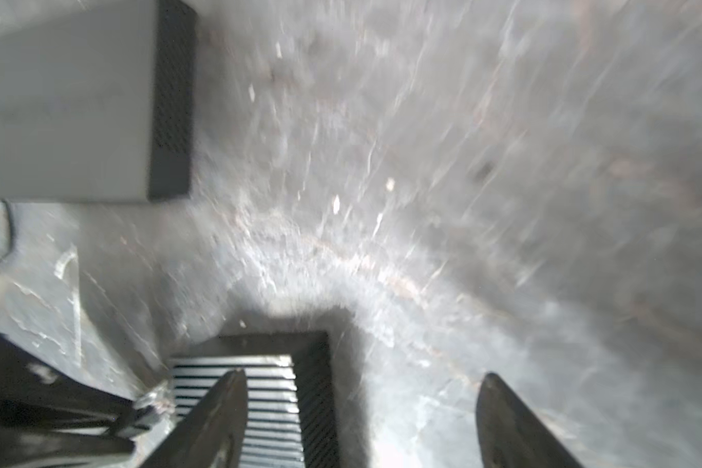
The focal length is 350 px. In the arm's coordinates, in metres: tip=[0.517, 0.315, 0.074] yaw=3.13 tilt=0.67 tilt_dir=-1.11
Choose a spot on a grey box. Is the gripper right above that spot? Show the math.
Grey box: at (87, 90)
Going straight down, the gripper lands at: (402, 333)
Offset right in the image: about -0.167 m
Offset up in the image: about 0.113 m
Image right, in the arm's axes = (cos(yaw), sin(yaw)) = (cos(3.13), sin(3.13)) = (-1.000, 0.012)
Image up, in the arm's axes = (-sin(yaw), cos(yaw)) = (-0.012, -1.000)
Move = offset right * image right + offset up * image up = -0.167 * (-1.000, 0.012) + 0.113 * (-0.012, -1.000) = (0.166, -0.115) m
Goal = tip + move = (0.517, 0.315) + (0.166, -0.115) = (0.683, 0.200) m
Length of the move = sqrt(0.166^2 + (-0.115)^2) = 0.202 m
Lined up (within 0.02 m)? 0.202 >= 0.02, so no
